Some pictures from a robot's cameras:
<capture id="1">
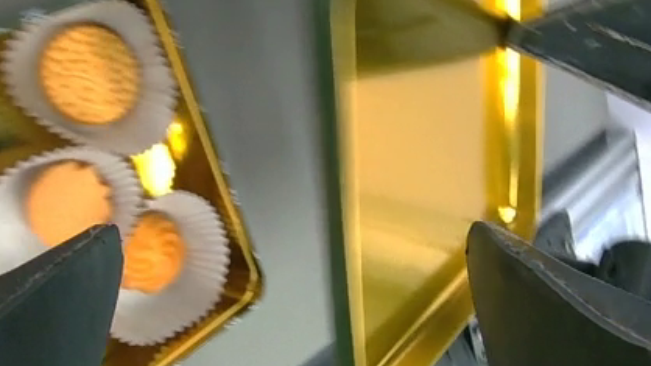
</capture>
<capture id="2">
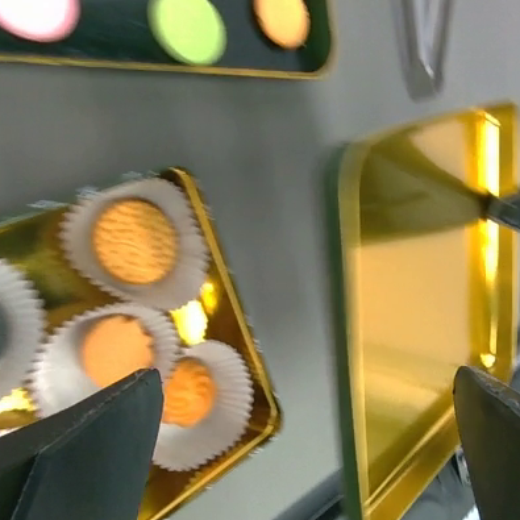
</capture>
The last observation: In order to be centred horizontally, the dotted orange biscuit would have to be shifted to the right.
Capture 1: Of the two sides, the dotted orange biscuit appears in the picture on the left.
